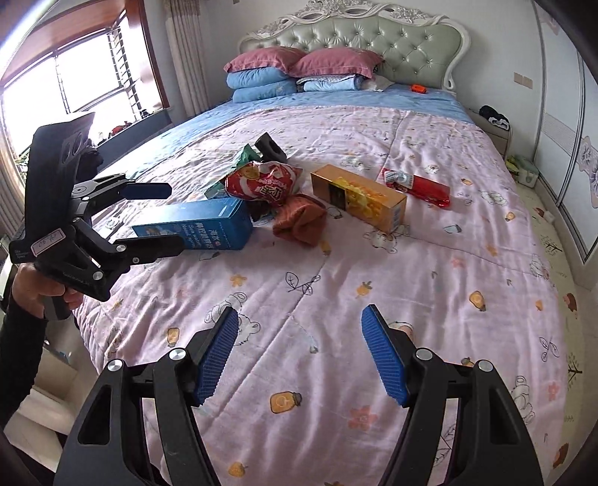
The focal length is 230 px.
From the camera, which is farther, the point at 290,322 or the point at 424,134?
the point at 424,134

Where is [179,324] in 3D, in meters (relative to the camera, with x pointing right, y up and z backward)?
(-0.118, -0.073, -0.200)

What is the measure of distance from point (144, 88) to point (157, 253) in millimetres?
2709

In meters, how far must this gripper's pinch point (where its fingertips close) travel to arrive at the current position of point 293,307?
0.066

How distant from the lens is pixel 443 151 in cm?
39.1

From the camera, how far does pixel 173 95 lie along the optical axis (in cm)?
165.1

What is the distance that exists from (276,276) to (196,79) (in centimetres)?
247.7

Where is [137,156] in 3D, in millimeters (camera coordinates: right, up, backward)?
(-875, 521, -952)

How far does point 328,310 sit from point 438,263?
0.123 metres

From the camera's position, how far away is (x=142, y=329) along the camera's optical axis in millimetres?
198

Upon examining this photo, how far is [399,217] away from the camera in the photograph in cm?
23.5

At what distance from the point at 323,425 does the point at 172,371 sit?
110mm

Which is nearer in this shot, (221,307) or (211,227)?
(221,307)

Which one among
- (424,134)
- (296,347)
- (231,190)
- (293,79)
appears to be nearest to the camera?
(296,347)

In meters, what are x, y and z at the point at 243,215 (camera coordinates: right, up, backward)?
(-0.063, 0.042, -0.260)

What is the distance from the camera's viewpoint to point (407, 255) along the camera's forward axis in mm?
216

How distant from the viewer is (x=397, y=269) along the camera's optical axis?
20.6cm

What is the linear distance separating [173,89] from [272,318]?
8.219 feet

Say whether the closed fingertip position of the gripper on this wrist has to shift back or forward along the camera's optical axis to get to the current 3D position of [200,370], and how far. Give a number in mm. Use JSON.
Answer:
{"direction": "back", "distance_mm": 61}

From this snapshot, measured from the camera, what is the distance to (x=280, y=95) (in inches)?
55.65

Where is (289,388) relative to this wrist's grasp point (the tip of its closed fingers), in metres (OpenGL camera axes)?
(-0.007, -0.060, -0.011)

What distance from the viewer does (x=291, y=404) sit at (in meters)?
0.132

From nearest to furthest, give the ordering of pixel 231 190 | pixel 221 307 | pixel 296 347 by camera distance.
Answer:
1. pixel 296 347
2. pixel 221 307
3. pixel 231 190

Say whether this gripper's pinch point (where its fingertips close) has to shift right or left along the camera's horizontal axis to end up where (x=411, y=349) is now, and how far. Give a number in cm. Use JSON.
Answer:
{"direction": "right", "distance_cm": 4.4}

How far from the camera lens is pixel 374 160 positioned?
376 millimetres

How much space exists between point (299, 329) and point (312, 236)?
100 millimetres

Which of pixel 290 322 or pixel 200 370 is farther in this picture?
pixel 290 322
